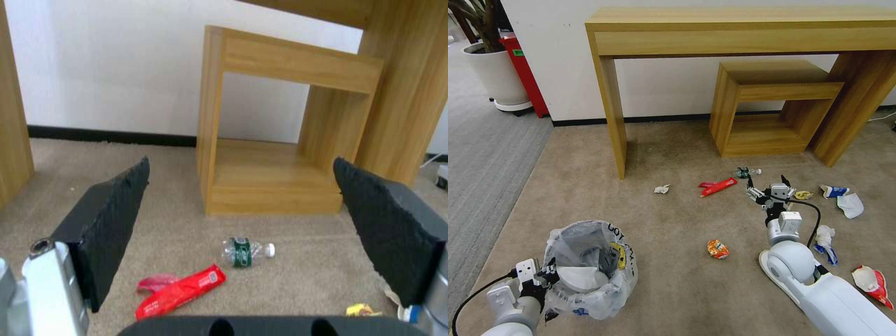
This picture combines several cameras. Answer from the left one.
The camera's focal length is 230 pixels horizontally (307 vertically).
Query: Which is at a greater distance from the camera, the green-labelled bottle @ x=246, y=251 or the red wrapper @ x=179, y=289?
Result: The green-labelled bottle.
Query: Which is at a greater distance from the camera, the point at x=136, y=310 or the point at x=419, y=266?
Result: The point at x=136, y=310.
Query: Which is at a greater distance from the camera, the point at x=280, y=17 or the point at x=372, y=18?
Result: The point at x=280, y=17.
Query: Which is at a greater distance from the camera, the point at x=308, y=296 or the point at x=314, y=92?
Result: The point at x=314, y=92.
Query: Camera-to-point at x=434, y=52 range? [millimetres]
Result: About 690 mm.
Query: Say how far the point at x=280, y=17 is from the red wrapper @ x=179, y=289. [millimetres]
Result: About 1060 mm.
